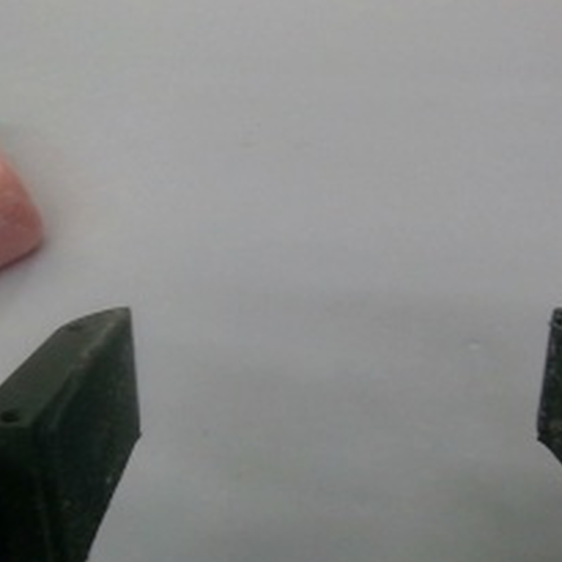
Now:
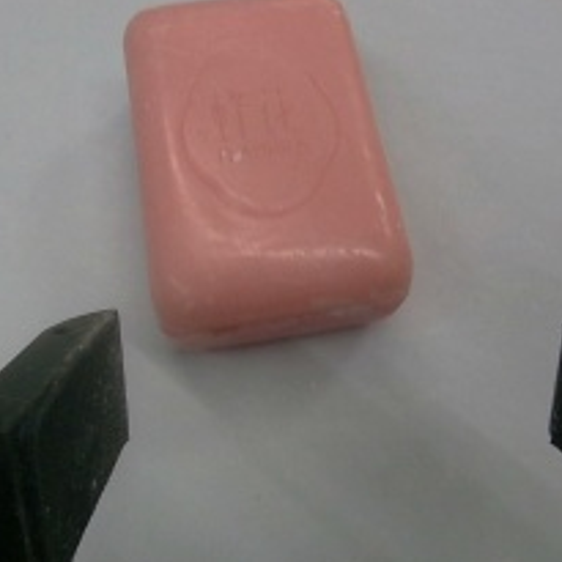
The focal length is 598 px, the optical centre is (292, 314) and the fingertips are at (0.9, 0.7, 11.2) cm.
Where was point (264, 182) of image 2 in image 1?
out of view
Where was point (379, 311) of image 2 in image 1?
[13, 221]
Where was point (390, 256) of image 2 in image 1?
out of view
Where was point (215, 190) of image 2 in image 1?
out of view
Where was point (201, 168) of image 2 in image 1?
out of view
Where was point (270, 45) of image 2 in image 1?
out of view
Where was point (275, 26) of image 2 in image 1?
out of view
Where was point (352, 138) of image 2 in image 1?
out of view
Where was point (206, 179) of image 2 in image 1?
out of view
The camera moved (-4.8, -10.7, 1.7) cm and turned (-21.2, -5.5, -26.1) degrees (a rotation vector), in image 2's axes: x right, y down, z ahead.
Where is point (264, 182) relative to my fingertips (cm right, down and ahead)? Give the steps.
Match in image 1: out of view, so can't triangulate
Depth by eye ≈ 11.9 cm
Right of the camera = (x − centre x) × depth ÷ focal length = (264 − 292) × 11.9 ÷ 598 = -0.6 cm
Down from the camera = (y − centre y) × depth ÷ focal length = (182 − 314) × 11.9 ÷ 598 = -2.6 cm
From the fingertips = (right, down, depth) − fingertips = (-0.6, -2.6, 11.9) − (0.9, 0.7, 11.2) = (-1.5, -3.3, 0.7) cm
Between the fingers? no
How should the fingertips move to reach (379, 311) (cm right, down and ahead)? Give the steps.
Match in image 1: (13, 221)
Lens distortion: small
With the camera's turn undone = (13, 221) rotated by (21.2, 5.5, 26.1) degrees = (168, -140)
Disparity in y = -140 − 311 = -451 px
Pixels from centre = -140 − 314 = -454 px
Depth = (focal length × move down − pixels from centre × move ahead) ÷ disparity = (598 × (-10.7) − (-454) × 1.7) ÷ (-451) = (-6398.6 − (-771.8)) ÷ (-451) = -5626.8 ÷ (-451) = 12.5 cm
Right of the camera = (x − centre x) × depth ÷ focal length = (379 − 292) × 12.5 ÷ 598 = 1.8 cm
Down from the camera = (y − centre y) × depth ÷ focal length = (311 − 314) × 12.5 ÷ 598 = -0.1 cm
From the fingertips = (right, down, depth) − fingertips = (1.8, -0.1, 12.5) − (0.9, 0.7, 11.2) = (0.9, -0.8, 1.3) cm
Between the fingers? maybe
